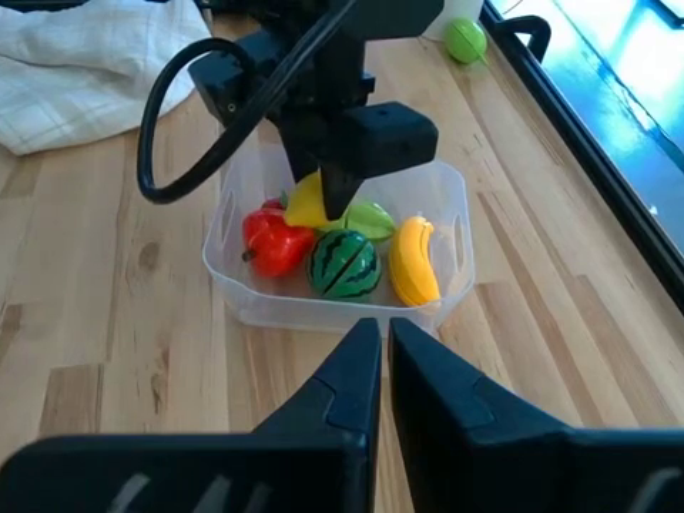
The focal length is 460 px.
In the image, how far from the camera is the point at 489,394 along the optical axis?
0.228ft

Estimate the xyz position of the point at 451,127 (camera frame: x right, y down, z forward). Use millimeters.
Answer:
(136, -160, 576)

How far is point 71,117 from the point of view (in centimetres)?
49.6

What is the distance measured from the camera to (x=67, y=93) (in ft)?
1.709

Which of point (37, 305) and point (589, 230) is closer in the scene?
point (37, 305)

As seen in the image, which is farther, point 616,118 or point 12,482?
point 616,118

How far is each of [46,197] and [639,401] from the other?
22.37 inches

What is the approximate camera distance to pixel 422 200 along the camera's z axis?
43.4 cm

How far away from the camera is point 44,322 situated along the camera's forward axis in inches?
14.87

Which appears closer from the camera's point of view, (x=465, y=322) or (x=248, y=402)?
(x=248, y=402)

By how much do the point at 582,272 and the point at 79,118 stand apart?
1.784ft

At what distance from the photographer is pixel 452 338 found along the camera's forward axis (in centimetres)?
39.3

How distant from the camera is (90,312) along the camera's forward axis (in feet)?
1.266

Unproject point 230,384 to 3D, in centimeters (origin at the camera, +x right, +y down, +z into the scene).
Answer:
(-8.5, 9.8, 35.6)

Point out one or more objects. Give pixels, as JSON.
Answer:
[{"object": "clear tub", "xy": [287, 309]}]

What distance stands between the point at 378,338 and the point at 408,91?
1.907ft

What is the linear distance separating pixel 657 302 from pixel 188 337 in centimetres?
42.5

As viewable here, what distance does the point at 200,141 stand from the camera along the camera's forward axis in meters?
0.528
